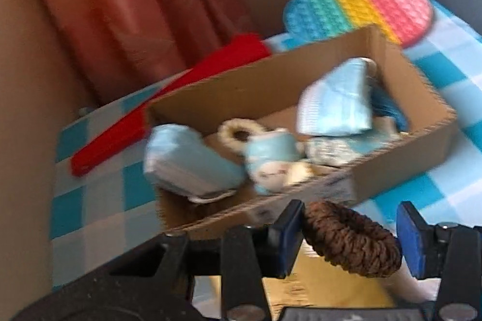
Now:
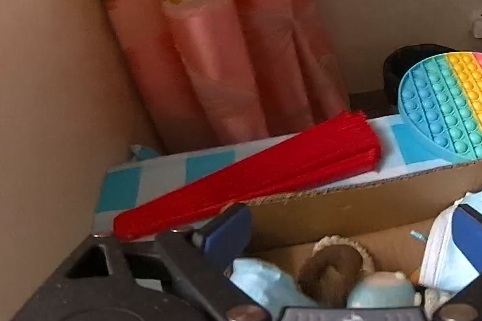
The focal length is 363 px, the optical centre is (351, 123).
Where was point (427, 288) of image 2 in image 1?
[305, 136]
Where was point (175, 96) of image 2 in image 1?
[109, 62]
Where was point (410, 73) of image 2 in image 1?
[294, 0]
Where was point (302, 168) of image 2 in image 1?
hidden
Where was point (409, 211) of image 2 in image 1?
[290, 87]
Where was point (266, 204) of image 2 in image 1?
[175, 94]
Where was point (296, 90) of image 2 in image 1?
[211, 41]
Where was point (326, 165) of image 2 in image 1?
hidden
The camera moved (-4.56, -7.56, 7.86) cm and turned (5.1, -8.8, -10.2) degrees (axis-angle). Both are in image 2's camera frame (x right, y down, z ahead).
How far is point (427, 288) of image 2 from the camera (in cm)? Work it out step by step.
In image 1: (305, 136)
Lens distortion: too large to triangulate
Estimated depth ≈ 22.6 cm
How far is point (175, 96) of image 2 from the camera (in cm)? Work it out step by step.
In image 1: (109, 62)
Lens distortion: too large to triangulate
Estimated depth ≈ 46.7 cm
